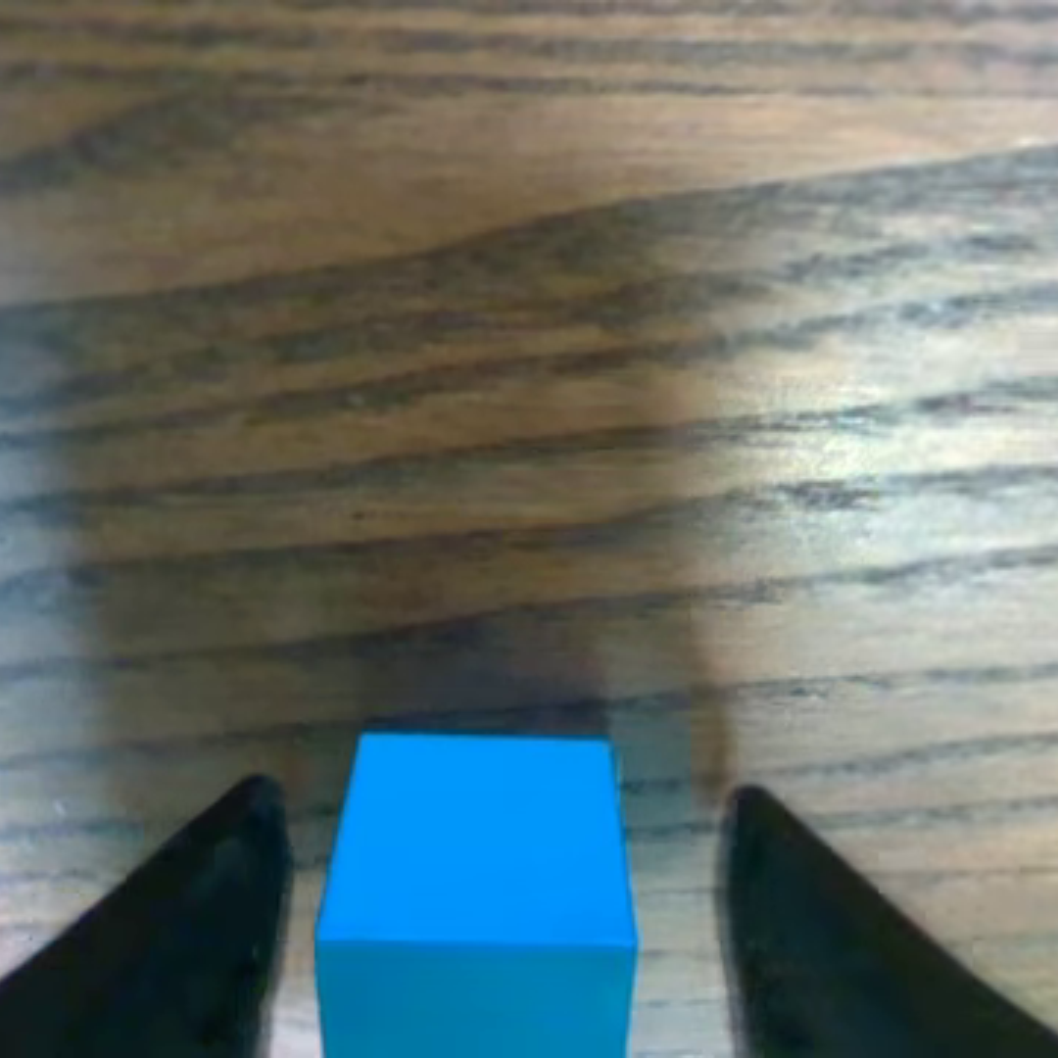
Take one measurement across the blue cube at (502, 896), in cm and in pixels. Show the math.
Real size ≈ 2.5 cm
Edge pixels: (327, 896), (630, 896)
Size in the image = 630 - 327 = 303 px
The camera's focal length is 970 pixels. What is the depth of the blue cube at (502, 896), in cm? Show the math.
Depth = focal length × real size / size in the image = 970 × 2.5 / 303 = 8.0 cm
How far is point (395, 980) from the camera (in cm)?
7.5
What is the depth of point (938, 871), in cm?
10.4
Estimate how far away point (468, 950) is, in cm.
7.4
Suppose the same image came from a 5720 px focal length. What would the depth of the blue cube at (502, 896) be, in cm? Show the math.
Depth = focal length × real size / size in the image = 5720 × 2.5 / 303 = 47.2 cm
